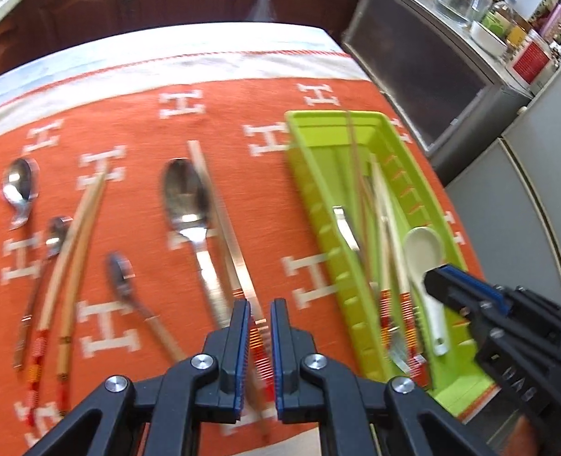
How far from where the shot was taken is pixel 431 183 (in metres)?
0.322

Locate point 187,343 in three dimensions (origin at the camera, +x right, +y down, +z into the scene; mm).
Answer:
(-67, 85, 187)

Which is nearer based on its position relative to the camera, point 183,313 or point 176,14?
point 183,313

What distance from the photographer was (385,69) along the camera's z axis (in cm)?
76.4

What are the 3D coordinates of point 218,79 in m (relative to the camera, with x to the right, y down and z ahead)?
(-0.075, -0.187, 0.315)

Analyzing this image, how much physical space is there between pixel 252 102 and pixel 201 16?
2.256ft

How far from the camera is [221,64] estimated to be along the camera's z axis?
0.331m

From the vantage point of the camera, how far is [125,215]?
217 millimetres

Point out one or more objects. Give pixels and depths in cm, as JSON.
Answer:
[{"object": "orange cloth", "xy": [141, 124], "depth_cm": 26.1}, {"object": "short-handled steel spoon", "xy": [20, 191], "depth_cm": 19.2}, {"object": "large steel spoon", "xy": [187, 207], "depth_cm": 21.8}]

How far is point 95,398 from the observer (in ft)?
0.177

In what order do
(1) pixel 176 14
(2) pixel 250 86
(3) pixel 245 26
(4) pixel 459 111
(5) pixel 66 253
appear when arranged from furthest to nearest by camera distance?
(1) pixel 176 14 > (4) pixel 459 111 > (3) pixel 245 26 > (2) pixel 250 86 > (5) pixel 66 253

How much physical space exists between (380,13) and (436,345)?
3.122ft

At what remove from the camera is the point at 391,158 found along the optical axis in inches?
11.19

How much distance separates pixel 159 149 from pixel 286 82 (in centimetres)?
19.1

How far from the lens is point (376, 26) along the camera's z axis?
2.394 ft

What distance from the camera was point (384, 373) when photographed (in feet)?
0.546

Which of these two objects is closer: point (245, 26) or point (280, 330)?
point (280, 330)

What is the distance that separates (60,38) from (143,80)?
2.235ft
